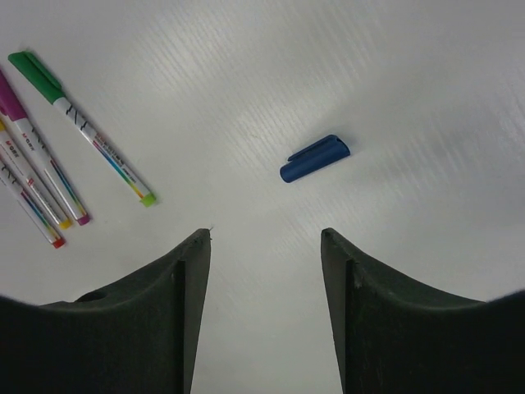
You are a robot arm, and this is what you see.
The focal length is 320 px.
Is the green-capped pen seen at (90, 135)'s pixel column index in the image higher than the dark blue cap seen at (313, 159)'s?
No.
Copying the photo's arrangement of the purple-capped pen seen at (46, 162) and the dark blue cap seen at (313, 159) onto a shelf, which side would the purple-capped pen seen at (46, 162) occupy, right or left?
Left.
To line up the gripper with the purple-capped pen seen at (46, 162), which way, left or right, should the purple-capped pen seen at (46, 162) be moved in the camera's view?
Right.
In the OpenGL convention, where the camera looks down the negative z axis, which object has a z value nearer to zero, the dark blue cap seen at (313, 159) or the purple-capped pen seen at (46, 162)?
The dark blue cap.
